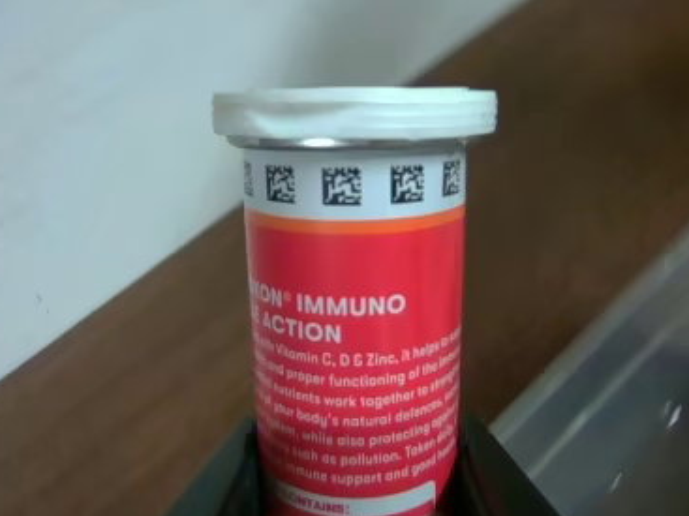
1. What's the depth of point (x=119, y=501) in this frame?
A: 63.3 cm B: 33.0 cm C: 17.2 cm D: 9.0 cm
B
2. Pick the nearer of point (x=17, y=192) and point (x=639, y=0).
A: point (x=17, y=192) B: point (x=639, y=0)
A
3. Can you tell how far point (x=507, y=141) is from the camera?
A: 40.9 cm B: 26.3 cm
A
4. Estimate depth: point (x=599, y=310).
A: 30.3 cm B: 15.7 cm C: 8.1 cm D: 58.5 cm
A
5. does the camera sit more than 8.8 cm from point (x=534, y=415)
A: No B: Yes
B
